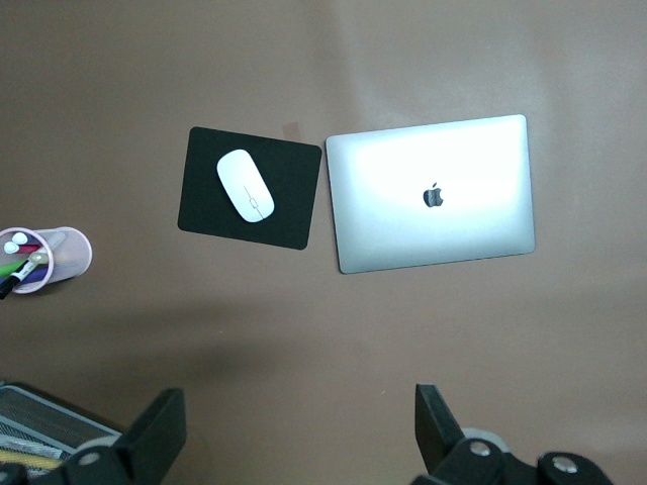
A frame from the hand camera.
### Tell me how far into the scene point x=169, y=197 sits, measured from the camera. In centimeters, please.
Estimated at 61.0 centimeters.

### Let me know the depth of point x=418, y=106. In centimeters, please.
Looks like 59.1 centimeters.

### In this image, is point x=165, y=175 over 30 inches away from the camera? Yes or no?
No

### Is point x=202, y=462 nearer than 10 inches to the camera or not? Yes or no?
No

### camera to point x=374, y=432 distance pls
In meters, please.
Somewhere near 0.636 meters.

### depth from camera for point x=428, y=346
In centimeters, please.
Depth: 62.2 centimeters.

